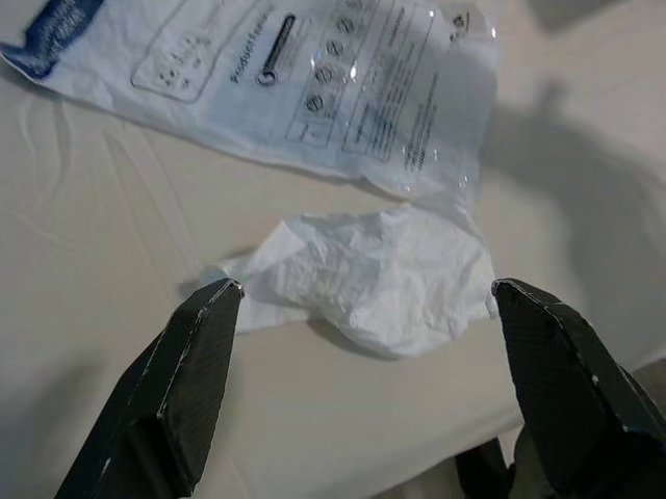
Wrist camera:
Let me check the distance from the spot at pixel column 608, row 211 to the spot at pixel column 221, row 329. Measure in inches. A rough figure will do. 11 inches
How much further from the camera does the spot at pixel column 183, row 137 appear to be than the spot at pixel column 221, row 329 (inches)? A rough figure will do. 7 inches
the depth at the spot at pixel column 549, row 134 (inches)? A rough figure will do. 12 inches
how far away is the spot at pixel column 109, row 233 from the camera in this shot
Measure in inches. A rough figure will do. 10 inches
Could you tell me how far apart the spot at pixel column 109, row 233 and the spot at pixel column 427, row 457 really are (inches)? A rough figure will do. 9 inches
Can you see whether the spot at pixel column 441, row 95 or the spot at pixel column 427, row 457 is farther from the camera? The spot at pixel column 441, row 95
How far is the spot at pixel column 608, row 211 from where the picture was taken (inches)? A rough figure will do. 11 inches
